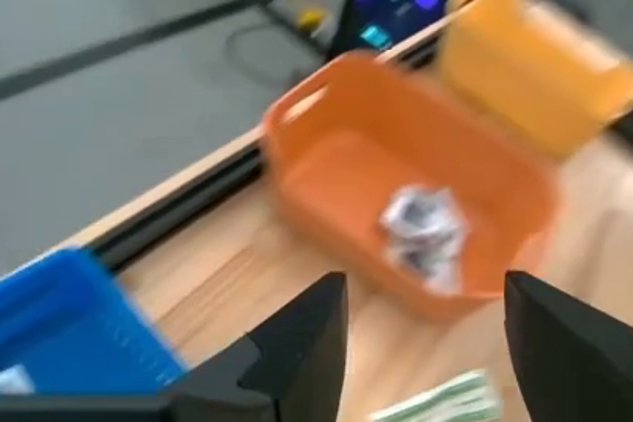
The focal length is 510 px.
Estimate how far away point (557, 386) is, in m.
0.08
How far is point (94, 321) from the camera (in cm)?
28.5
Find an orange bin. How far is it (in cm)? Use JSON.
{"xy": [349, 151], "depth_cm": 43.5}
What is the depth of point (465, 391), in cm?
34.4
